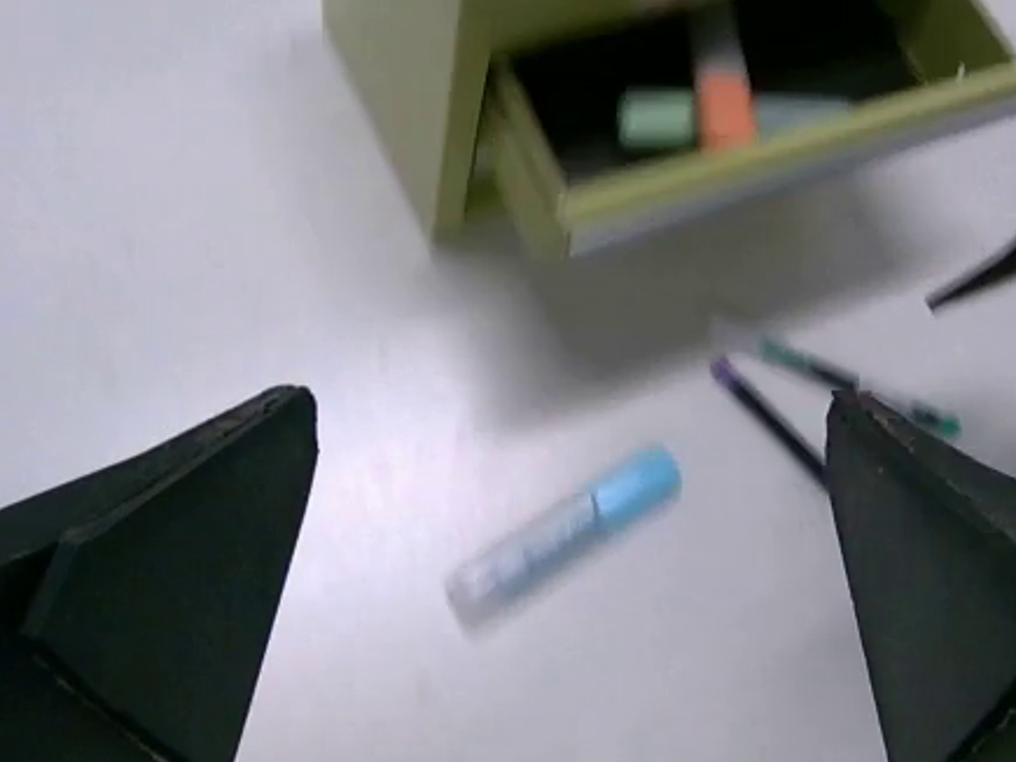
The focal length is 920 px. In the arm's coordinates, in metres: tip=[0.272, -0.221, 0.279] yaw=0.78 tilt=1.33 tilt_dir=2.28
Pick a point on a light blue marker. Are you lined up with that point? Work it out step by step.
Light blue marker: at (634, 489)
Going straight down, the gripper lands at: (413, 607)
Offset right in the picture ≈ 0.092 m
Offset up in the picture ≈ 0.053 m
Picture right, in the arm's axes = (cos(yaw), sin(yaw)) = (cos(0.78), sin(0.78)) = (0.711, 0.703)
Picture up, in the arm's axes = (-sin(yaw), cos(yaw)) = (-0.703, 0.711)
Move = offset right × picture right + offset up × picture up = 0.092 × (0.711, 0.703) + 0.053 × (-0.703, 0.711) = (0.028, 0.102) m
Goal = tip + move = (0.272, -0.221) + (0.028, 0.102) = (0.300, -0.119) m
Distance to move = √(0.028² + 0.102²) = 0.106 m
Lined up (within 0.02 m)? 0.106 ≥ 0.02, so no
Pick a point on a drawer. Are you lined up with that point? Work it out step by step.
Drawer: at (888, 33)
Going straight down, the gripper lands at: (413, 607)
Offset right in the picture ≈ 0.206 m
Offset up in the picture ≈ 0.279 m
Picture right, in the arm's axes = (cos(yaw), sin(yaw)) = (cos(0.78), sin(0.78)) = (0.711, 0.703)
Picture up, in the arm's axes = (-sin(yaw), cos(yaw)) = (-0.703, 0.711)
Move = offset right × picture right + offset up × picture up = 0.206 × (0.711, 0.703) + 0.279 × (-0.703, 0.711) = (-0.050, 0.343) m
Goal = tip + move = (0.272, -0.221) + (-0.050, 0.343) = (0.222, 0.122) m
Distance to move = √((-0.050)² + 0.343²) = 0.347 m
Lined up (within 0.02 m)? 0.347 ≥ 0.02, so no
